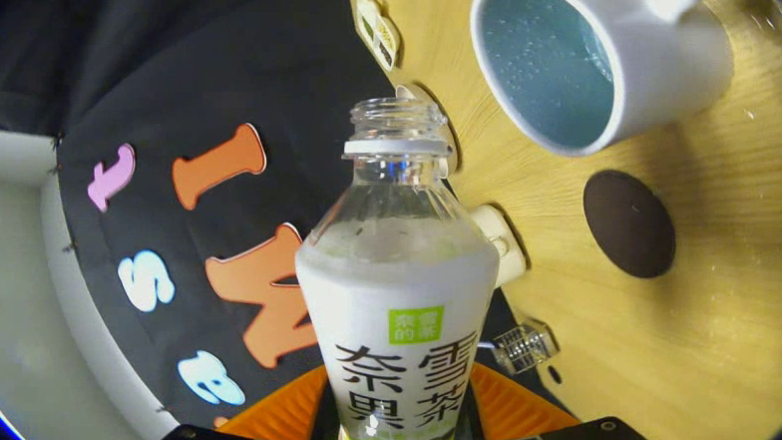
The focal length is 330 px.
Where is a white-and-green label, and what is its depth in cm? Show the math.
Location: (398, 321)
Edge pixels: (388, 328), (442, 324)
Size in pixels = sqrt((442 - 388)^2 + (328 - 324)^2) = 54 px
Real size: about 1.3 cm
Depth = focal length * real size / size in pixels = 330 * 1.3 / 54 = 7.9 cm
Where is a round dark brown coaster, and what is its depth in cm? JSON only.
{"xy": [628, 223], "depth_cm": 18.1}
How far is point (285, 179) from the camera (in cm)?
71.7
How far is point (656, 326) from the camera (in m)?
0.181
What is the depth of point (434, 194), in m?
0.091
